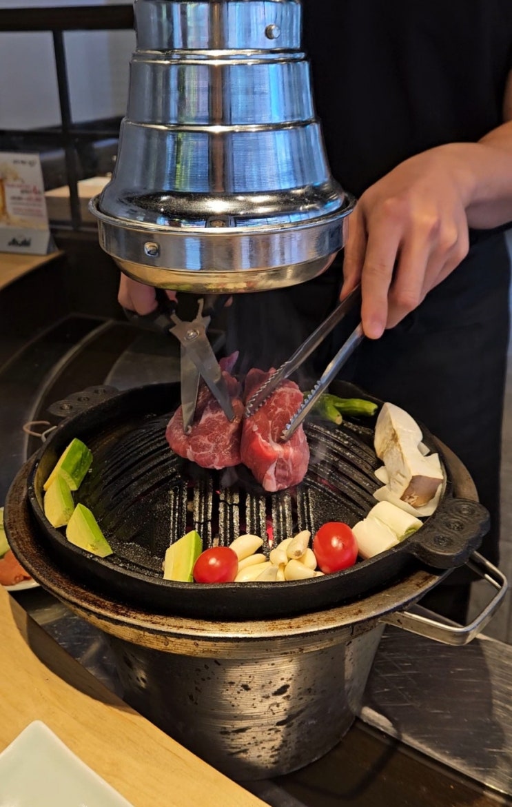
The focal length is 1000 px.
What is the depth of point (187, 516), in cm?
68.7
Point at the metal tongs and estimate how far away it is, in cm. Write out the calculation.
Pixel: (302, 358)
Edge pixels: (248, 416), (360, 287)
Span in pixels = sqrt((360 - 248)**2 + (416 - 287)**2) = 171 px
Real span ~ 11.5 cm
Distance from the camera = focal length * real span / span in pixels = 1000 * 11.5 / 171 = 67.3 cm
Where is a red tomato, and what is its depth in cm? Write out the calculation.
Pixel: (335, 547)
Edge pixels: (333, 570), (335, 522)
Span in pixels = sqrt((335 - 333)**2 + (570 - 522)**2) = 48 px
Real span ~ 3.1 cm
Distance from the camera = focal length * real span / span in pixels = 1000 * 3.1 / 48 = 64.6 cm
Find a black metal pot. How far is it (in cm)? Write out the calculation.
Pixel: (227, 509)
Edge pixels: (27, 486), (479, 542)
Span in pixels = sqrt((479 - 27)**2 + (542 - 486)**2) = 455 px
Real span ~ 31.5 cm
Distance from the camera = focal length * real span / span in pixels = 1000 * 31.5 / 455 = 69.2 cm
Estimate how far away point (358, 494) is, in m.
0.712
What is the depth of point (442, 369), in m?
0.884
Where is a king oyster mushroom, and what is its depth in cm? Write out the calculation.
Pixel: (406, 457)
Edge pixels: (384, 404), (426, 503)
Span in pixels = sqrt((426 - 384)**2 + (503 - 404)**2) = 108 px
Real span ~ 7.5 cm
Distance from the camera = focal length * real span / span in pixels = 1000 * 7.5 / 108 = 69.4 cm
